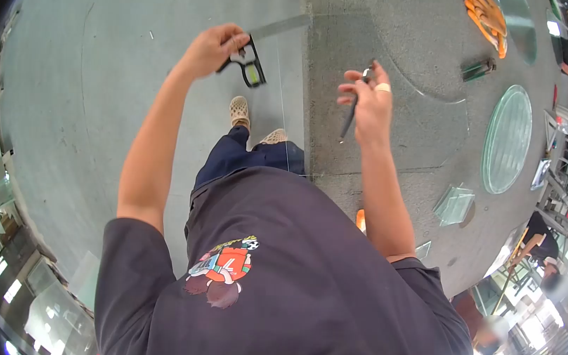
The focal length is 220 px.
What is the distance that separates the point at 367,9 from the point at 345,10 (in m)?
0.054

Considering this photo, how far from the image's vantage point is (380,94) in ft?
1.014

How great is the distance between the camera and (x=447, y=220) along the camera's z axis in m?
0.553

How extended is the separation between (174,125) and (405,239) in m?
0.435

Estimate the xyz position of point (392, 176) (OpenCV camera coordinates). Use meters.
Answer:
(0.176, -0.002, 0.322)

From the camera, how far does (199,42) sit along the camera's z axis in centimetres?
27.5

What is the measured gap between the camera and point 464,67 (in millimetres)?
387

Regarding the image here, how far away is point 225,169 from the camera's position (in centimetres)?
48.6

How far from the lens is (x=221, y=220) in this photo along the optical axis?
12.33 inches

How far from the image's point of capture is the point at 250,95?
45.71 inches

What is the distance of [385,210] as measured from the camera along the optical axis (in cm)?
32.7

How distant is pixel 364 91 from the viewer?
1.013 feet

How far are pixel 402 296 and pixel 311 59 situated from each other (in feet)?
1.427

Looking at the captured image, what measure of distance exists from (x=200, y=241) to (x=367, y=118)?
0.319 metres

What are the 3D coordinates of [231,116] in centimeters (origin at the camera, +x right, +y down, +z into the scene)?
(-29.9, -34.1, 115.8)

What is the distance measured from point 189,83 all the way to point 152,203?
0.194 meters

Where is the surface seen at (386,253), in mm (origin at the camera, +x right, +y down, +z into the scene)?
(184, 138, 343)

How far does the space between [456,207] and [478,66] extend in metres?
0.456
